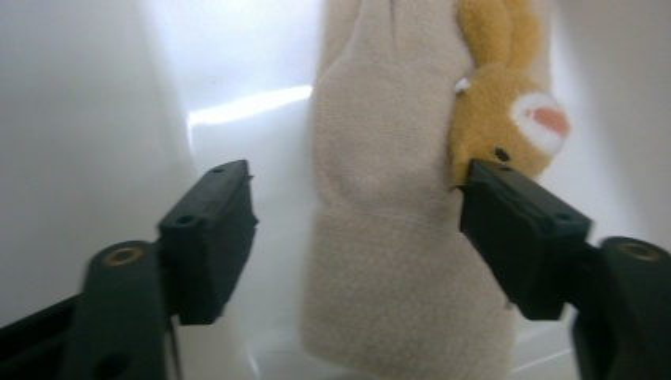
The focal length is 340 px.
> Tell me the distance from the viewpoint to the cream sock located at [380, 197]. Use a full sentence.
From where the picture was taken, the cream sock located at [380, 197] is about 119 mm away.
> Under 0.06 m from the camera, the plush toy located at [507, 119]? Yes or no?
no
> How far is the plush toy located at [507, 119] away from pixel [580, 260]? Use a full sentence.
The straight-line distance between the plush toy located at [507, 119] and pixel [580, 260] is 49 mm.
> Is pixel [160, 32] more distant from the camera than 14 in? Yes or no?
no
